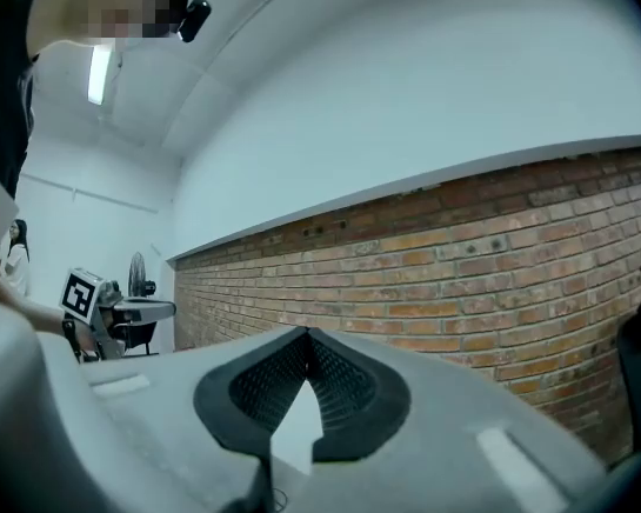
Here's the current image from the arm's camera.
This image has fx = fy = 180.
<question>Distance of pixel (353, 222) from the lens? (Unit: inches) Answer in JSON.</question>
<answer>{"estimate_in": 28.1}</answer>
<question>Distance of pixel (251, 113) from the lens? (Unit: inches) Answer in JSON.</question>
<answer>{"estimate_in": 42.8}</answer>
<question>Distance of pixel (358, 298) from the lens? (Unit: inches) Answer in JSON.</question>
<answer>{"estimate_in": 26.5}</answer>
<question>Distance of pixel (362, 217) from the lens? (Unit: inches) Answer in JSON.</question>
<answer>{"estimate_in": 27.4}</answer>
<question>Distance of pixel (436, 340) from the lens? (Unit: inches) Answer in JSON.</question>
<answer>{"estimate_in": 19.8}</answer>
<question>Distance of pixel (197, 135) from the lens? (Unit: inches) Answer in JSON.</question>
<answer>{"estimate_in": 72.9}</answer>
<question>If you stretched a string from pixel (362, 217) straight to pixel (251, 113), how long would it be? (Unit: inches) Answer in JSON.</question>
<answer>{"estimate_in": 49.4}</answer>
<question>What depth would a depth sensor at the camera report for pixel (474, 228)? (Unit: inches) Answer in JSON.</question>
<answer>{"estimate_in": 18.6}</answer>
